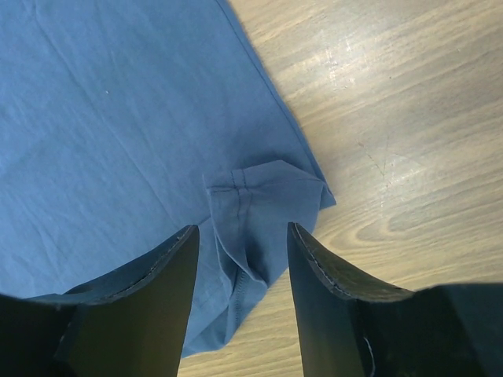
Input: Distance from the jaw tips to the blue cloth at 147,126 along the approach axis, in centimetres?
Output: 10.9cm
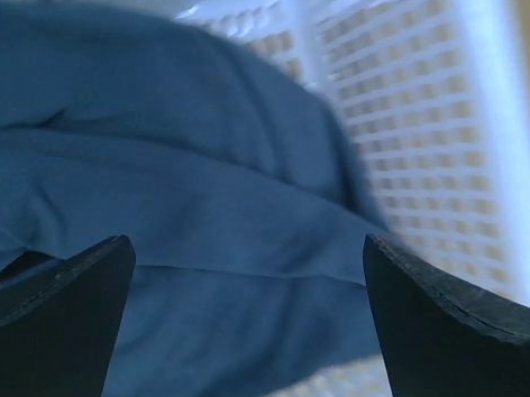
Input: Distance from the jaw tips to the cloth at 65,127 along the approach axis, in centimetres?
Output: 8.7cm
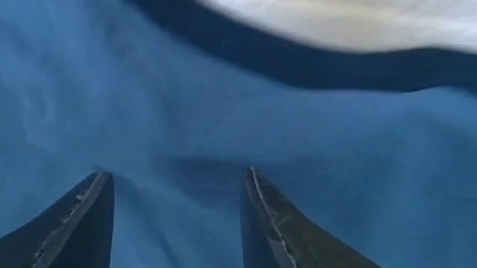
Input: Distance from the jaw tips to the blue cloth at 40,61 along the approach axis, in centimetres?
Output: 5.9cm
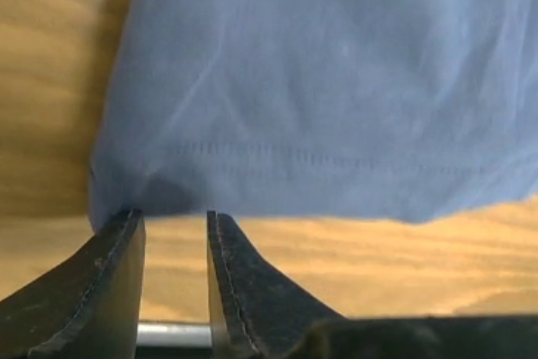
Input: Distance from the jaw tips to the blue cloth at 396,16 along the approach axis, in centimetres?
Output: 3.5cm
